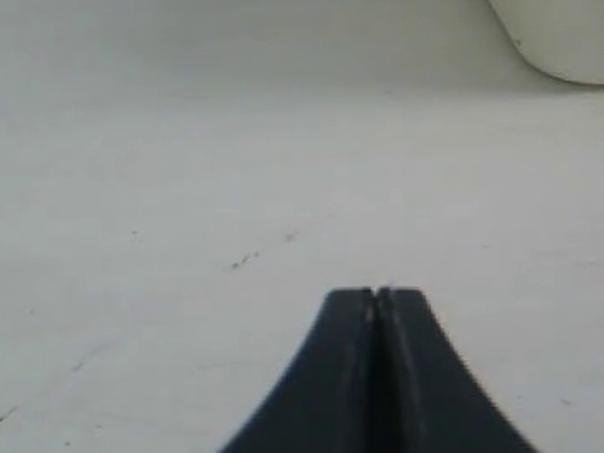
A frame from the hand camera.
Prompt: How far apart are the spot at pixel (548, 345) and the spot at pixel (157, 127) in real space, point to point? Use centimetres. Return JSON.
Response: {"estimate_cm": 24.7}

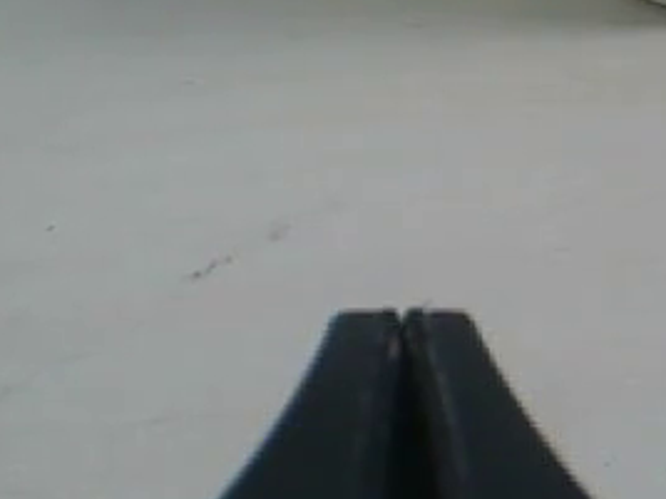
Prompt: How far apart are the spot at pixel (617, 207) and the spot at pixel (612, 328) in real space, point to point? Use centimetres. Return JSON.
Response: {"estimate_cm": 5.4}

